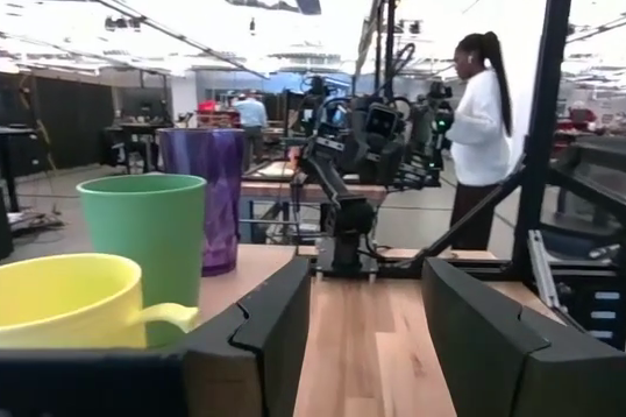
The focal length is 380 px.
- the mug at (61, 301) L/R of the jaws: left
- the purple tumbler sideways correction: left: 15 cm
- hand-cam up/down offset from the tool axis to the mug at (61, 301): down: 7 cm
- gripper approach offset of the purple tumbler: 28 cm
